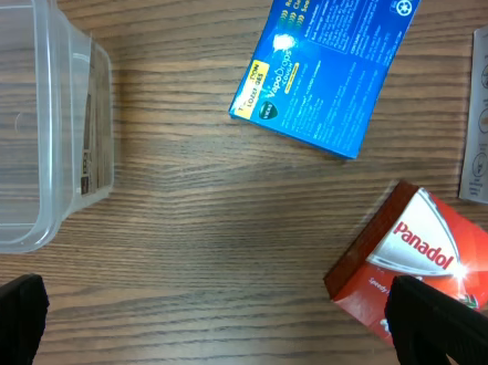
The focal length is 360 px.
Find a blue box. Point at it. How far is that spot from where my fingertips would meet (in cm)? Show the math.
Where the fingertips would meet: at (210, 296), depth: about 9.5 cm
Blue box: at (343, 7), depth: about 21.0 cm
Forward = object depth - fingertip depth = 21.0 - 9.5 = 11.5 cm
Right of the fingertips: about 7.8 cm
Down from the fingertips: about -12.7 cm
Distance = sqrt(forward^2 + right^2 + down^2) = sqrt(11.5^2 + 7.8^2 + (-12.7)^2) = 18.8 cm
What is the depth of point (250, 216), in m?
0.252
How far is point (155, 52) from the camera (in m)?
0.255
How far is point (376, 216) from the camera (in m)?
0.238
